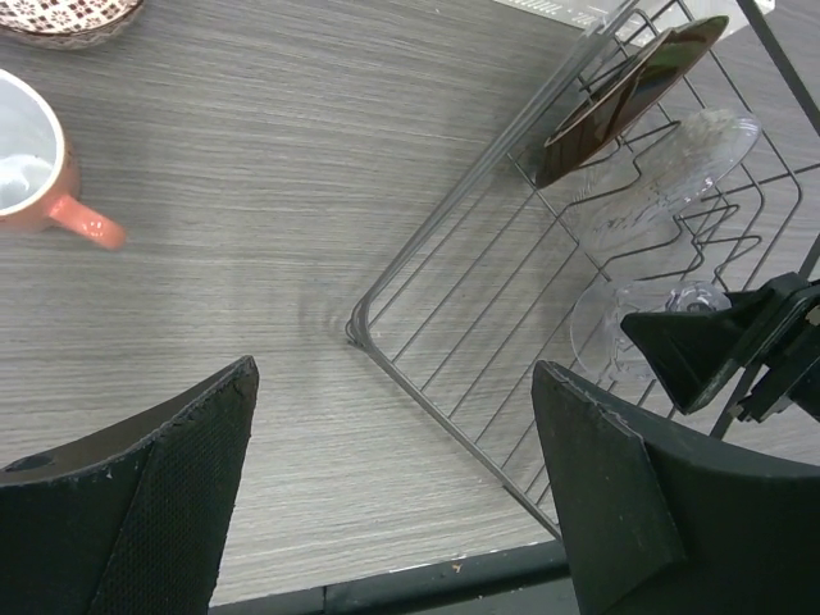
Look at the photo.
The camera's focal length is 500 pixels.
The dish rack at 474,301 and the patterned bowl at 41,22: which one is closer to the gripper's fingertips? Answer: the dish rack
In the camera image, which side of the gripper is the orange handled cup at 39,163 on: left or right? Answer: left
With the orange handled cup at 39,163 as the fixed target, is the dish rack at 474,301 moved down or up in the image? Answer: up
